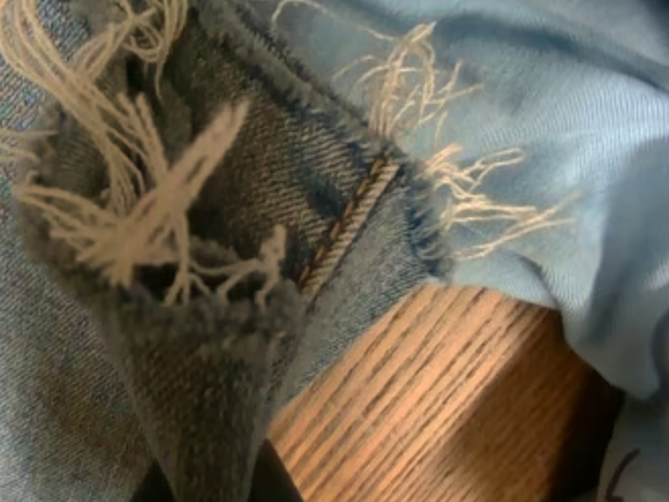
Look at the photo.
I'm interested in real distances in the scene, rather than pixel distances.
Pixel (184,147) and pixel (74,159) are 0.9 in apart.
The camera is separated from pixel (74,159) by 5.0 in.
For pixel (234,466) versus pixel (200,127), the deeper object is pixel (200,127).
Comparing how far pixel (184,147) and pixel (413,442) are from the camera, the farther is pixel (413,442).
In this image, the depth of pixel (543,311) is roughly 6.6 in.
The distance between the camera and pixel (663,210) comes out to 5.6 in.
